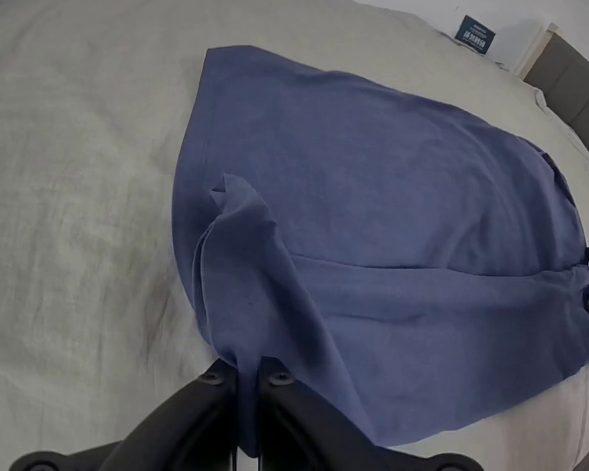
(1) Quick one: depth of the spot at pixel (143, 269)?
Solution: 6.1in.
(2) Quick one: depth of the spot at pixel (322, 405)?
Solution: 2.9in.
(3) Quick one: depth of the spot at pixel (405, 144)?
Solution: 10.9in.
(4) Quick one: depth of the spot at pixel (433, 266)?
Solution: 8.2in.
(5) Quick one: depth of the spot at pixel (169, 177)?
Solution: 7.4in.
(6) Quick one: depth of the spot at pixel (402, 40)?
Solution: 20.0in.
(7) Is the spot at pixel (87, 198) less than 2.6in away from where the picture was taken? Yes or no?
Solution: No.
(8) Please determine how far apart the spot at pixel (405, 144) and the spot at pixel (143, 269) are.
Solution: 10.5in.
